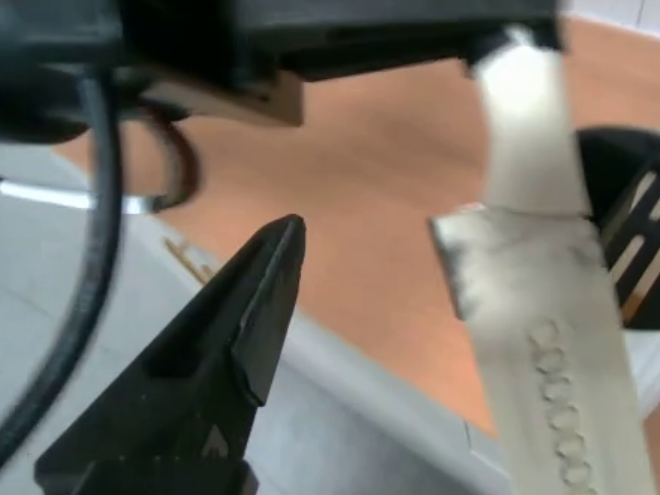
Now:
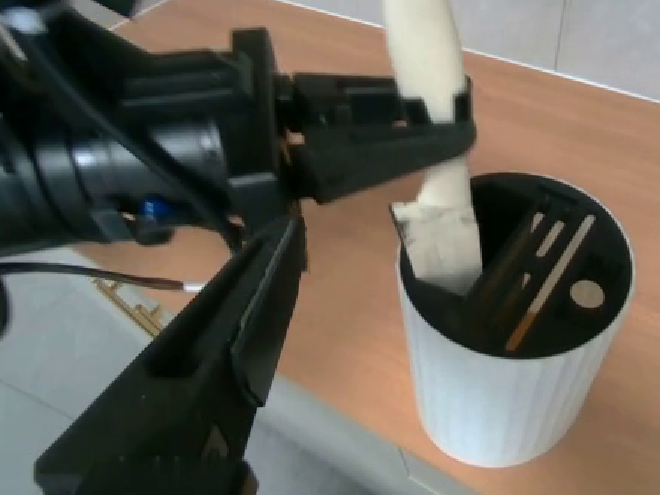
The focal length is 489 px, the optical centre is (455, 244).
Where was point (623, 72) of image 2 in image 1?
out of view
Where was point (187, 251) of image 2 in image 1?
[250, 210]
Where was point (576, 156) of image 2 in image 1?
out of view
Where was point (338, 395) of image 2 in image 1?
[404, 365]
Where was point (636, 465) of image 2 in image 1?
out of view
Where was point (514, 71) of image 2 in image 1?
[591, 27]
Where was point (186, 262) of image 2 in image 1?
[249, 221]
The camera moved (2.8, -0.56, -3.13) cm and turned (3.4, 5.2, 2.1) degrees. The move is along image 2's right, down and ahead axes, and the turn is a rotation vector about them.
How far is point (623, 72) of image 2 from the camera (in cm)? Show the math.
Same point in image 1: out of view, so can't triangulate
Depth by eye: about 66.6 cm
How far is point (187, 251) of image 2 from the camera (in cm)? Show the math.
Same point in image 1: (250, 210)
Lens distortion: small
Without the rotation = (250, 210) rotated by (-3.4, -5.2, -2.1) degrees = (195, 247)
Shift in x = 195 - 187 = 8 px, too small to triangulate
Depth by eye: about 55.8 cm
